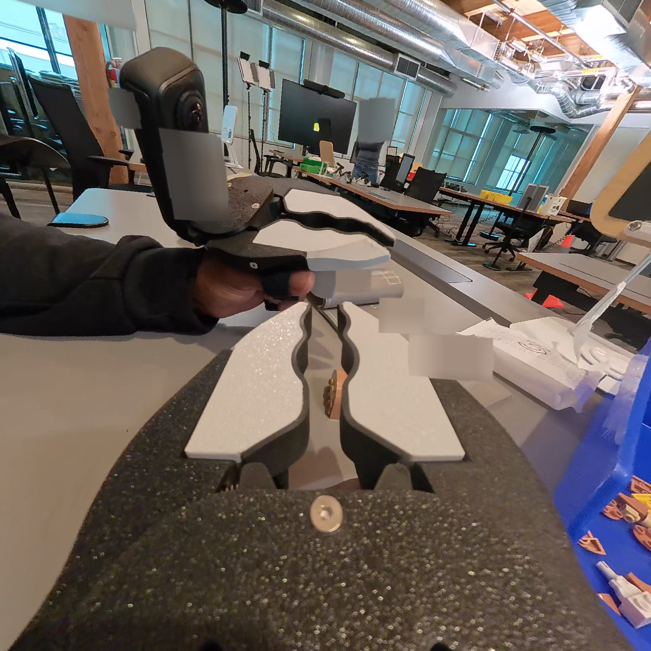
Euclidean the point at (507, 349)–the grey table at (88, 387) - 38.1cm.
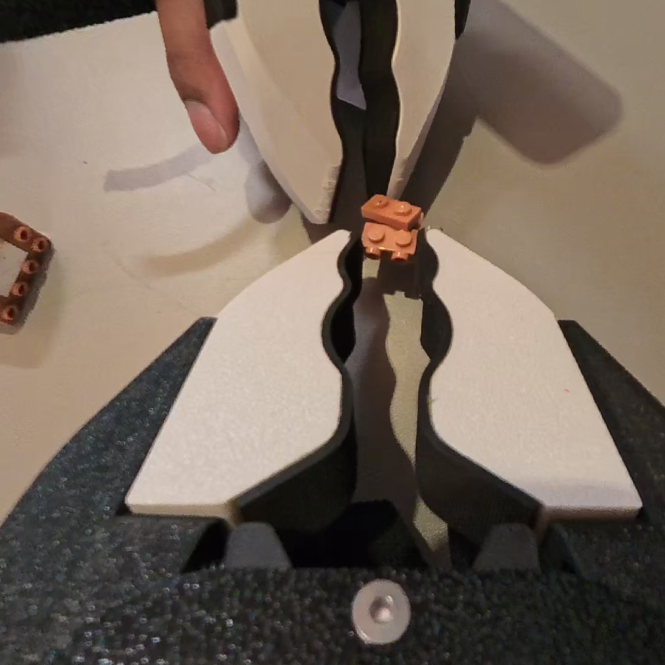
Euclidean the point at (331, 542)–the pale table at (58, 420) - 9.1cm.
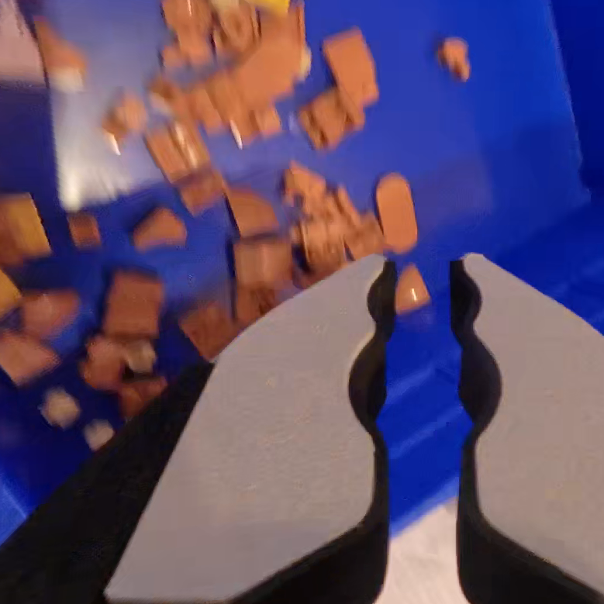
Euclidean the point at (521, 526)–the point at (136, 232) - 18.7cm.
